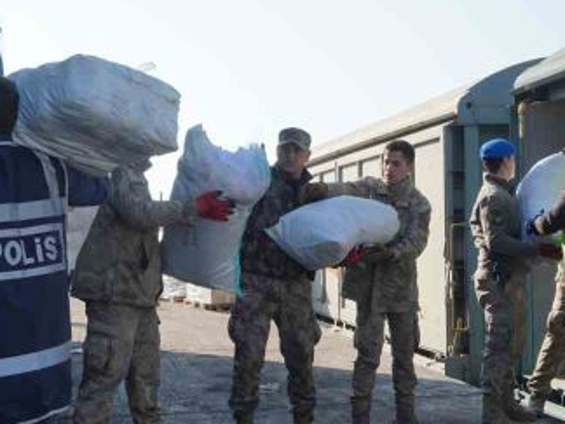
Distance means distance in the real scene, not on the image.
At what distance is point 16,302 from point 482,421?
4294 mm

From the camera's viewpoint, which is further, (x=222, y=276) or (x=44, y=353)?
(x=222, y=276)

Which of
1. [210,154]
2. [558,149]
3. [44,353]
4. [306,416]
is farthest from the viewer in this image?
[558,149]

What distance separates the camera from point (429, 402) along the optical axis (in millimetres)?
7350

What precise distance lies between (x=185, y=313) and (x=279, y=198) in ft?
35.5

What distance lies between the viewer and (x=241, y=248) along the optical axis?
5.53 meters

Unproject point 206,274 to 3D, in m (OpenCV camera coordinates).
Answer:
(-0.38, 0.31, 4.79)

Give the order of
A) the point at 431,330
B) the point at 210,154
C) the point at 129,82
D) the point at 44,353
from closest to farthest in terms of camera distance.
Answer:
the point at 44,353
the point at 129,82
the point at 210,154
the point at 431,330

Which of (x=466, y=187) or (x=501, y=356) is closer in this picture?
(x=501, y=356)

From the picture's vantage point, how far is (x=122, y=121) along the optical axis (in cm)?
363

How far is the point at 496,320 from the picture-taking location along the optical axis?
6362 millimetres

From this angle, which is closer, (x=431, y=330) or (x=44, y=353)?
(x=44, y=353)

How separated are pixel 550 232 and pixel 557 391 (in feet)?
5.44

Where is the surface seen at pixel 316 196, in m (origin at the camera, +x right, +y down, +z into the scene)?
(0.20, -0.09, 5.74)

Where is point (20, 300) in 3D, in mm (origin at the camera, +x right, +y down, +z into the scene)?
(-792, 268, 2871)

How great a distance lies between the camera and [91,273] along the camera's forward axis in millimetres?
4589

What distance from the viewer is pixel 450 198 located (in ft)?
27.1

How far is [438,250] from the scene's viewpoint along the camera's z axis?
895cm

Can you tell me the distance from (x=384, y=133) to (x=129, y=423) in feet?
15.8

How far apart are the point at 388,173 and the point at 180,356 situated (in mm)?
4496

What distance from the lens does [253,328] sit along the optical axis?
213 inches

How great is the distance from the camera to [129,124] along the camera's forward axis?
3.66m

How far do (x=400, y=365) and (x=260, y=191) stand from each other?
2.17 m
